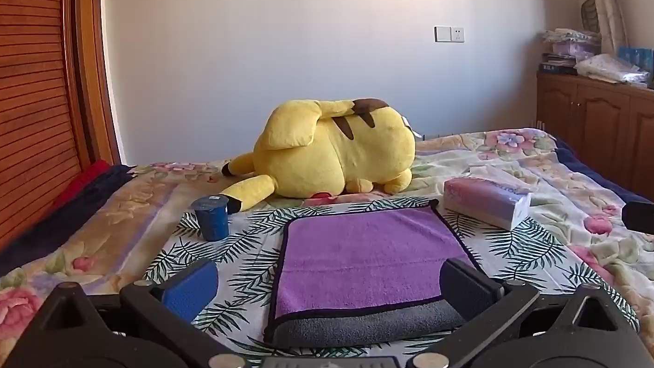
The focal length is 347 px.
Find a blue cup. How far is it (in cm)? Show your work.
Position in the image: (210, 216)
Opposite edges: (209, 196), (210, 242)
Apparent size = √((210 − 209)² + (242 − 196)²) = 46 px
Physical size ≈ 8.2 cm
Distance = focal length × physical size / apparent size = 347 × 8.2 / 46 = 61.9 cm
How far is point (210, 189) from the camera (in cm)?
86.7
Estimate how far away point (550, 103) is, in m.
1.66
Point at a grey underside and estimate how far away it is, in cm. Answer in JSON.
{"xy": [365, 326], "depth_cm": 34.8}
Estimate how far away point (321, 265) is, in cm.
49.1
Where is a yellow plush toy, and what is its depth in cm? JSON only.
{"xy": [332, 151], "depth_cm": 78.6}
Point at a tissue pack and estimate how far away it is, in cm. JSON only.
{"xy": [485, 200], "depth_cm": 57.3}
